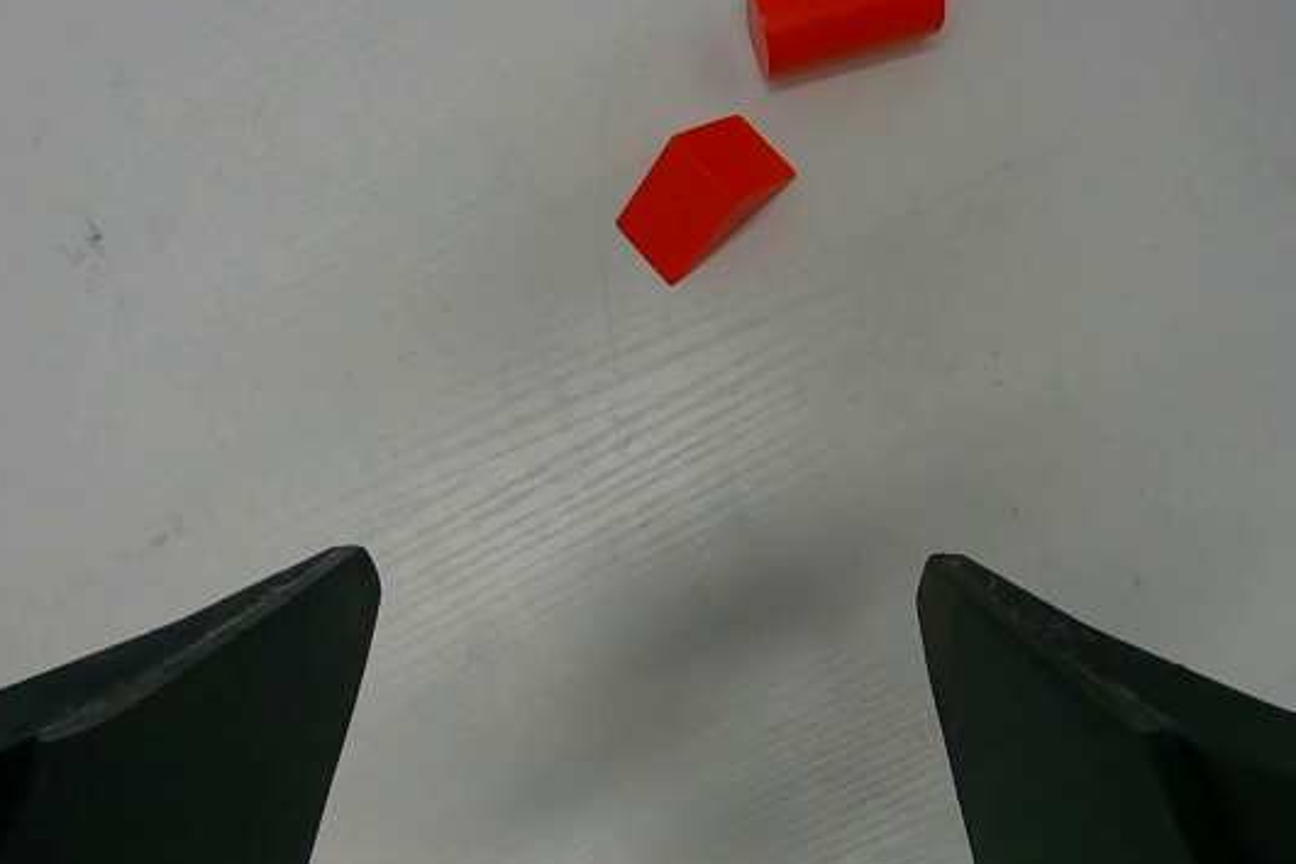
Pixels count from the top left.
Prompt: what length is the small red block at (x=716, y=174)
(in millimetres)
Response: 44 millimetres.

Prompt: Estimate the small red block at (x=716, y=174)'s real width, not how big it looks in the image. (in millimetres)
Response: 27 millimetres.

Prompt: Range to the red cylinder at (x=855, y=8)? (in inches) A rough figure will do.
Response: 10 inches.

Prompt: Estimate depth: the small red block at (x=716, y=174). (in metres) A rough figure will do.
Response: 0.25 metres.

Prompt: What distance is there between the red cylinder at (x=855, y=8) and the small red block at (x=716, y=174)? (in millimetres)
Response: 59 millimetres.

